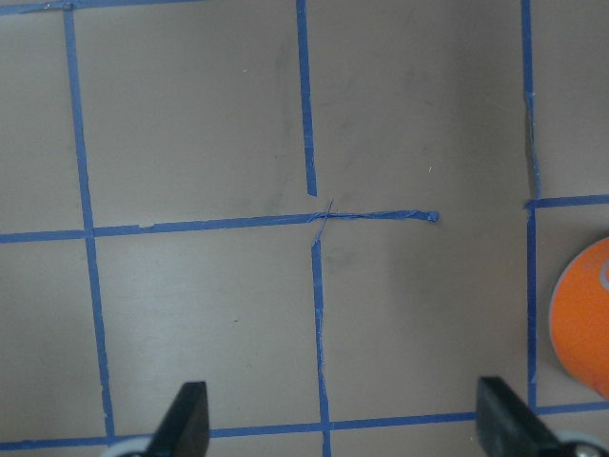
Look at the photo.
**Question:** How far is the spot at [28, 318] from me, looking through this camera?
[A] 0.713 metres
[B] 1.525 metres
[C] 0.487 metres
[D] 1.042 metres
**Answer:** [C]

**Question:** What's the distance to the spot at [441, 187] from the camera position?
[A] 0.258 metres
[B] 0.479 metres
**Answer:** [B]

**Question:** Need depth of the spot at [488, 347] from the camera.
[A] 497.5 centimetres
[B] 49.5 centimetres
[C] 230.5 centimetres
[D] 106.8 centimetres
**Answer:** [B]

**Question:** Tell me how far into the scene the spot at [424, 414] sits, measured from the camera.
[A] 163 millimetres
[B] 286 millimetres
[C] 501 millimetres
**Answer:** [C]

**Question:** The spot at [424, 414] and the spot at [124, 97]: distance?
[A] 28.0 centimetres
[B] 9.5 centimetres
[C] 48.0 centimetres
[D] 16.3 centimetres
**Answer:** [C]

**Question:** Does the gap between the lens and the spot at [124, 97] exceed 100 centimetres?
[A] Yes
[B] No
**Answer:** [B]

